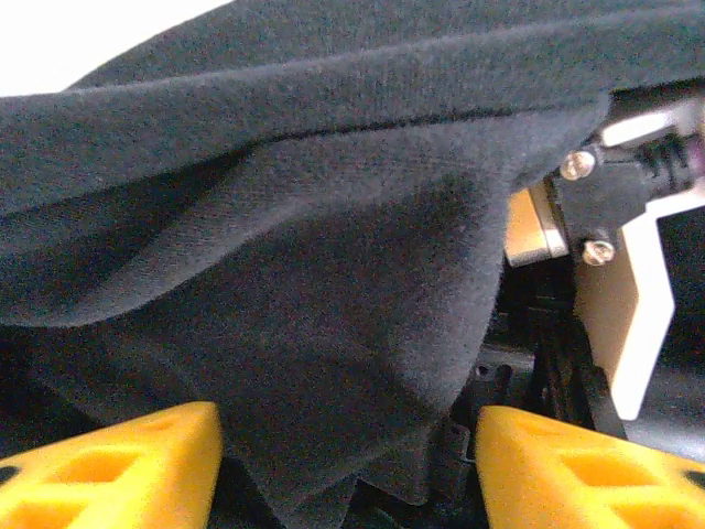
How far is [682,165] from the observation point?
2.99 inches

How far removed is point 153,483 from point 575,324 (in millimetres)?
107

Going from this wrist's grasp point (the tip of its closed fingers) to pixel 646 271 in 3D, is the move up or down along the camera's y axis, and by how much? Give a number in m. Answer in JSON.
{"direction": "up", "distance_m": 0.034}

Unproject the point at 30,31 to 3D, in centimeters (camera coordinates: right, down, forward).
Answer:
(-18.7, -14.0, 25.4)

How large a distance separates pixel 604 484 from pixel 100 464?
85mm

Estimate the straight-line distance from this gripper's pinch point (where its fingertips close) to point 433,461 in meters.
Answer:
0.046

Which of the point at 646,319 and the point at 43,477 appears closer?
the point at 43,477

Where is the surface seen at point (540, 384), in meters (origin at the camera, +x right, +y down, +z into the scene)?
(0.051, 0.030, 0.112)

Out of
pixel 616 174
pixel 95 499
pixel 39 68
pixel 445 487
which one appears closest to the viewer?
pixel 95 499

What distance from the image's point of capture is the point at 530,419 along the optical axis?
83 millimetres

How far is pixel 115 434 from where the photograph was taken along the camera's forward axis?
7.6 cm

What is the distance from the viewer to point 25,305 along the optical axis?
9.8 centimetres

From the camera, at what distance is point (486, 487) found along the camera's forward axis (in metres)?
0.090

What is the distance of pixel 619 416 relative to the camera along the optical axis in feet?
0.309

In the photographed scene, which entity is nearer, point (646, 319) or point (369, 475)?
point (646, 319)

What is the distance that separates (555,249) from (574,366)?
0.120 feet

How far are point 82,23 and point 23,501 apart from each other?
0.311m

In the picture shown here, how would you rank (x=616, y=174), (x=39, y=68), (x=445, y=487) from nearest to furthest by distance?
(x=616, y=174) → (x=445, y=487) → (x=39, y=68)

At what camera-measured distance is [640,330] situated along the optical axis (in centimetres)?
9.2

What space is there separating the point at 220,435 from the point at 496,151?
8.2 centimetres

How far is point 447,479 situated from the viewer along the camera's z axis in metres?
0.129

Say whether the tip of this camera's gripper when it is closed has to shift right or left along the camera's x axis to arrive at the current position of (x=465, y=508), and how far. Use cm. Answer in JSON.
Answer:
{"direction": "right", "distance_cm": 3.6}

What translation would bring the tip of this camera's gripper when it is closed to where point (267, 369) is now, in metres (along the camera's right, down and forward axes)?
(-0.019, -0.010, 0.010)

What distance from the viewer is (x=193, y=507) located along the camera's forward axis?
3.15 inches

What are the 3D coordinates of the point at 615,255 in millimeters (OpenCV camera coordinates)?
(59, -3, 93)

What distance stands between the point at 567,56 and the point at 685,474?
0.067 m
